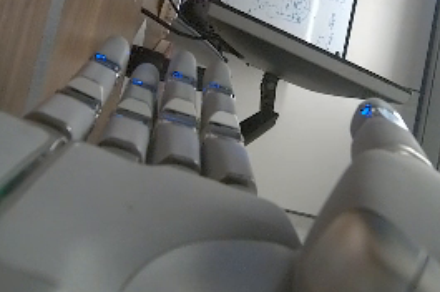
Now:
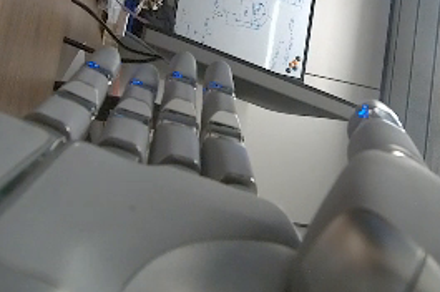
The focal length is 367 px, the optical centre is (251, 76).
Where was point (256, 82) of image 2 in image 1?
[310, 60]
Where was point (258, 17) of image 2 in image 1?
[299, 11]
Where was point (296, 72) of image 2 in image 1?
hidden
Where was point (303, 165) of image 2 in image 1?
[336, 161]
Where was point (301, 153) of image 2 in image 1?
[335, 149]
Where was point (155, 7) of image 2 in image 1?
out of view
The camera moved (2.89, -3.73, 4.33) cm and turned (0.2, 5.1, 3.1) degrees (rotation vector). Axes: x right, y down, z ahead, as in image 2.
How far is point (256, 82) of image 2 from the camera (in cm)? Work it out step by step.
In image 1: (310, 60)
Lens distortion: small
Corrected for the turn = (310, 60) rotated by (-0.2, -5.1, -3.1) degrees = (276, 59)
Parallax in y = 59 - 82 = -23 px
Pixels from centre = 59 - 76 = -17 px
Depth = (focal length · move down - pixels from centre · move ahead) / parallax = (367 · (-3.73) - (-17) · 4.33) / (-23) = (-1368.91 - (-73.61)) / (-23) = -1295.3 / (-23) = 56.3 cm
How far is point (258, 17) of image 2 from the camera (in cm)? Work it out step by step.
In image 1: (299, 11)
Lens distortion: small
Corrected for the turn = (299, 11) rotated by (-0.2, -5.1, -3.1) degrees = (263, 11)
Parallax in y = 11 - 17 = -6 px, too small to triangulate
Depth by eye ≈ 205.4 cm
